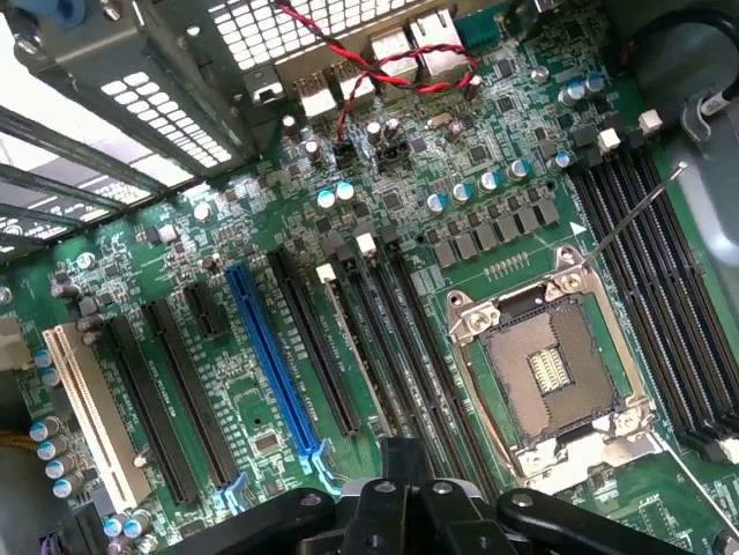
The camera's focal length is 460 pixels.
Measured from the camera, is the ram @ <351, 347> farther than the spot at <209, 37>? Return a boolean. True
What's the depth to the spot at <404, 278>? Roughly 206mm.
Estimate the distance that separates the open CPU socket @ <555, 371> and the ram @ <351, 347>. Roughly 97mm.
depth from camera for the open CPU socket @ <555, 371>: Roughly 213mm.
